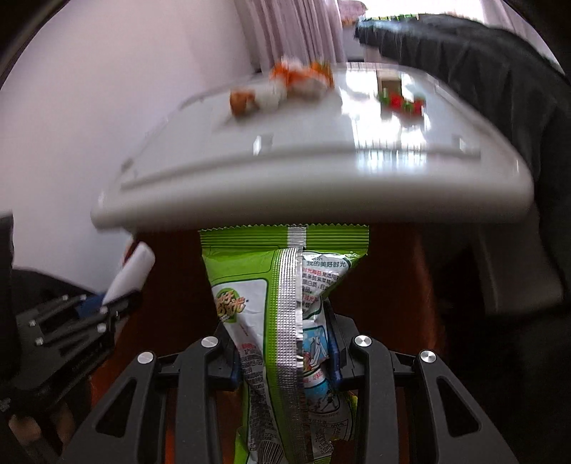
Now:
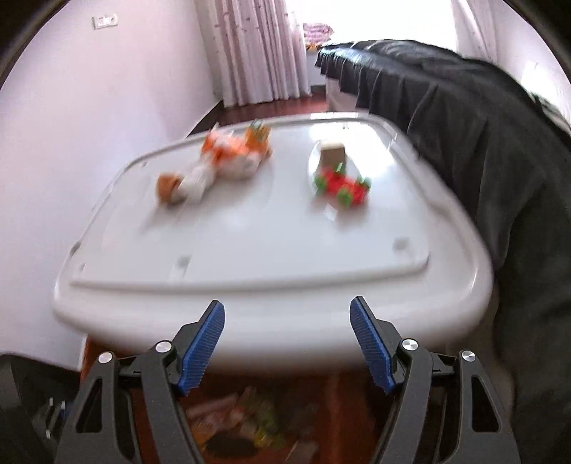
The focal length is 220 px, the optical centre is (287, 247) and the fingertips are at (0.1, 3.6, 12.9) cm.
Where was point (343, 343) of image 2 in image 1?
[433, 186]
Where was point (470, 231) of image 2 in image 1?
[508, 145]
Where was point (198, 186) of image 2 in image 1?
[274, 97]
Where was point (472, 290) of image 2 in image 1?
[518, 176]
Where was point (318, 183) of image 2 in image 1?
[382, 99]
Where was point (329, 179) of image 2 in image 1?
[391, 96]
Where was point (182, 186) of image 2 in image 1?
[258, 97]
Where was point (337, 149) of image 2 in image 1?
[394, 81]
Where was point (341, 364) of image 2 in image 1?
[431, 210]
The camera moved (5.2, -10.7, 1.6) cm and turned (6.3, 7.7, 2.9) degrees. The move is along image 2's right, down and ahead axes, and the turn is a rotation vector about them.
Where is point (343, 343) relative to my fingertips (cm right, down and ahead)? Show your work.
Match in image 1: (433, 186)
Lens distortion: too large to triangulate
Estimated depth ≈ 14.4 cm
Right of the camera ≈ 4.1 cm
Down from the camera ≈ 7.0 cm
From the fingertips = (right, down, depth) - fingertips = (4.1, 7.0, 14.4) - (0.1, 3.6, 12.9) = (4.0, 3.4, 1.5) cm
Between the fingers? no
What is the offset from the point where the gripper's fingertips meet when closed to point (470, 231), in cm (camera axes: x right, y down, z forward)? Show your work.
Match in image 1: (508, 145)
Lens distortion: too large to triangulate
Estimated depth ≈ 18.0 cm
Right of the camera ≈ 20.3 cm
Down from the camera ≈ -1.7 cm
From the fingertips = (right, down, depth) - fingertips = (20.3, -1.7, 18.0) - (0.1, 3.6, 12.9) = (20.2, -5.3, 5.1) cm
Between the fingers? no
